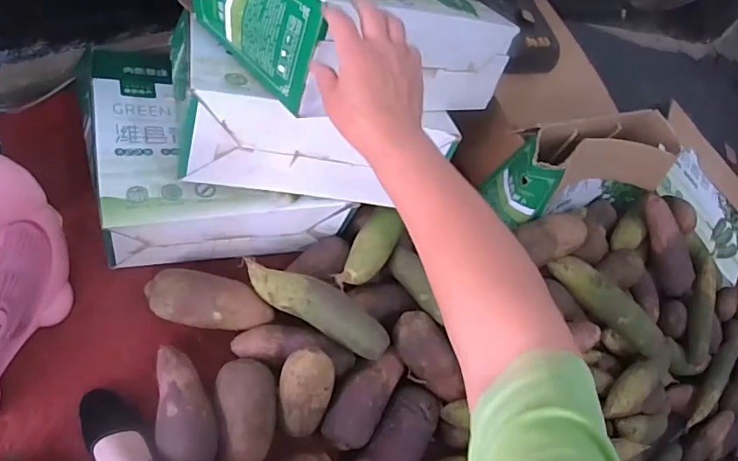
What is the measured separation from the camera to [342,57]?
0.417m

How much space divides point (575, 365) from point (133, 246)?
58.1 cm

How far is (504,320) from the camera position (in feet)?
1.029

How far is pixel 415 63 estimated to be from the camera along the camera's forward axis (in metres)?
0.444

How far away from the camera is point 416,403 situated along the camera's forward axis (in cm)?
71.8

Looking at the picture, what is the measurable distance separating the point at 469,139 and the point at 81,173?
26.22 inches

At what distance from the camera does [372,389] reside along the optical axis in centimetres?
69.9

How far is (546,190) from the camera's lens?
78.6 centimetres

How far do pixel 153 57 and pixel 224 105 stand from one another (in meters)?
0.397

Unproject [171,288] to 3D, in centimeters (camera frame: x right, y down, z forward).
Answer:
(-25.8, 7.5, 66.9)

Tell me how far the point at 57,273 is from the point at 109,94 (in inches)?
10.93

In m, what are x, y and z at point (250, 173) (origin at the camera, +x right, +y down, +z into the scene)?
(-0.149, -0.073, 0.671)

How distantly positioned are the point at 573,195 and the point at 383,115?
0.634 meters

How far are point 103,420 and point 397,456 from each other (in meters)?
0.397

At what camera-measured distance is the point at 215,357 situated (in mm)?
707

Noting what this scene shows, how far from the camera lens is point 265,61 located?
584 millimetres

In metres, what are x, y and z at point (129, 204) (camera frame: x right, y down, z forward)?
(-0.300, -0.037, 0.633)

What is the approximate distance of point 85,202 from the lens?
73.3cm
